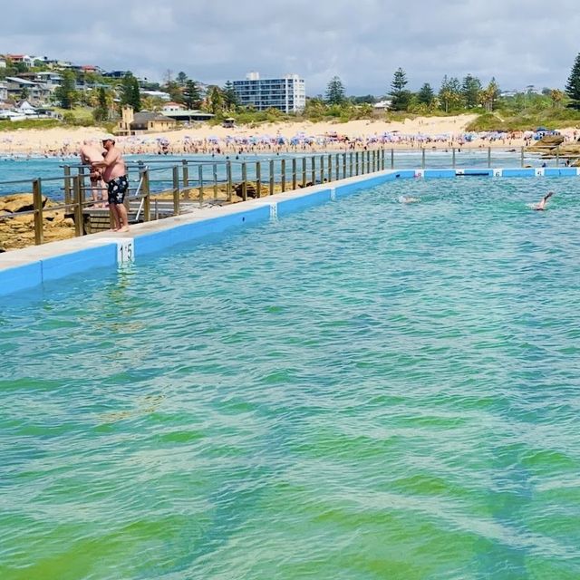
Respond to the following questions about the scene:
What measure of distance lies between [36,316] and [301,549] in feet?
17.8

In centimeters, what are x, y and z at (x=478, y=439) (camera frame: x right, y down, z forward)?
(114, 90, 530)

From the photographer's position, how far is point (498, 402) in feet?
19.5

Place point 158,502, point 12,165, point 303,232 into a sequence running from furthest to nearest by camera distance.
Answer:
point 12,165 → point 303,232 → point 158,502

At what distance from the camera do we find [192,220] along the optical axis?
14.8m

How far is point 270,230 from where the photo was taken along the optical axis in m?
15.8

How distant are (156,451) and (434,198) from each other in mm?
18727

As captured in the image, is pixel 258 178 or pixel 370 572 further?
pixel 258 178

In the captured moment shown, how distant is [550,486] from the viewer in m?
4.64

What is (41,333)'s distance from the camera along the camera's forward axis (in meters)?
8.03

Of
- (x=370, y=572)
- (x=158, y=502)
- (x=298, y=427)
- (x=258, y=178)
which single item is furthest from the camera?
(x=258, y=178)

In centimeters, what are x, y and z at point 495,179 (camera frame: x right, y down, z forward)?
(702, -377, 3002)

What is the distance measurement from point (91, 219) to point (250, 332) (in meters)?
7.75

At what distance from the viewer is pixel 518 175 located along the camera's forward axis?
104 ft

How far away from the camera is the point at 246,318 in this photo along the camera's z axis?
851 centimetres

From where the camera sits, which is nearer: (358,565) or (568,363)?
(358,565)

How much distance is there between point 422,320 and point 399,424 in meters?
2.88

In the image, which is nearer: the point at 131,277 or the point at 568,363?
the point at 568,363

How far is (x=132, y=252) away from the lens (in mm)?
12211

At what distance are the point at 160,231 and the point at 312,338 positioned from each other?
610 centimetres

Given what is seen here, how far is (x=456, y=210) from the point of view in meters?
19.6

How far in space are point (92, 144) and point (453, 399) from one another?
10346 mm

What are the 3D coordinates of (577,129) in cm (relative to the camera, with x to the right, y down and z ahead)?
(2587, -1446, 7888)
